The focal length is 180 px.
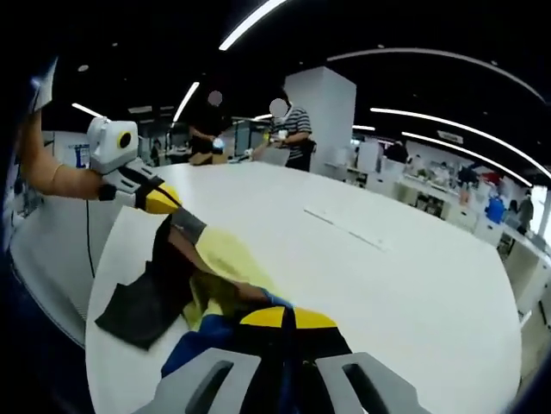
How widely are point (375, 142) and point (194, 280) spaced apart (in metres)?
2.588

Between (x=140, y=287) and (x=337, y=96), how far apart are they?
370.8cm

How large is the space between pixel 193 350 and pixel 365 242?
1.258 ft

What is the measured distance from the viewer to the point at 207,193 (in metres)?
0.639

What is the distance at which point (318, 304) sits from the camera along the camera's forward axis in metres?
0.223

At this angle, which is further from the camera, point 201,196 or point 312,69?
point 312,69

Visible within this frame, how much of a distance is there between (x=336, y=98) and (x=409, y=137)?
8.896 ft

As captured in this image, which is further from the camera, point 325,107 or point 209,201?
point 325,107

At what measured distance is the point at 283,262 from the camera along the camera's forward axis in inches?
11.97

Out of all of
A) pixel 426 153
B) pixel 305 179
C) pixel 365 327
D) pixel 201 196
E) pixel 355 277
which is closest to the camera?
pixel 365 327

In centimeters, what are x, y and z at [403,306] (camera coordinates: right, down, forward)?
(17.8, 12.5, 21.0)

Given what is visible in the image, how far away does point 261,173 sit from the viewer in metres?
1.062

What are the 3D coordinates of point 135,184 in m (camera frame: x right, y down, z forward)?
(-0.203, -0.052, 0.185)

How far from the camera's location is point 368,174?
7.177 feet

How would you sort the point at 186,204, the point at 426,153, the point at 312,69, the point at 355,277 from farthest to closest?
the point at 426,153
the point at 312,69
the point at 186,204
the point at 355,277

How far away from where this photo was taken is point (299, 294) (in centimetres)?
24.0

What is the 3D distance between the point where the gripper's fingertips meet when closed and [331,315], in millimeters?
112

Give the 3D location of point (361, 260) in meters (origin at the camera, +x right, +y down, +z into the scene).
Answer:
(0.146, 0.073, 0.321)

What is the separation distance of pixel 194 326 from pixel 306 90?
3599 mm

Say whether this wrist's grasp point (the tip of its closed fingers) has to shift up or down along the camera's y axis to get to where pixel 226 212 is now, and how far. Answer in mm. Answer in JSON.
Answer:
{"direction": "up", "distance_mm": 82}

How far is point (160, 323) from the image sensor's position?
0.513 ft

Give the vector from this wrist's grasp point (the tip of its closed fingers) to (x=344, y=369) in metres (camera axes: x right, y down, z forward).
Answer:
(0.011, -0.001, -0.079)

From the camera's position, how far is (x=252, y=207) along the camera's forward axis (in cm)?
53.4

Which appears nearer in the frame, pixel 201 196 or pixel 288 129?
pixel 201 196

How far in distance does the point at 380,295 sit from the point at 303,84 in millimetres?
3603

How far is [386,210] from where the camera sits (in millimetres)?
626

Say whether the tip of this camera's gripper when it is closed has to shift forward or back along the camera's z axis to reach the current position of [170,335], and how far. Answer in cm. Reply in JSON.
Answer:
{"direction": "forward", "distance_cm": 2.1}
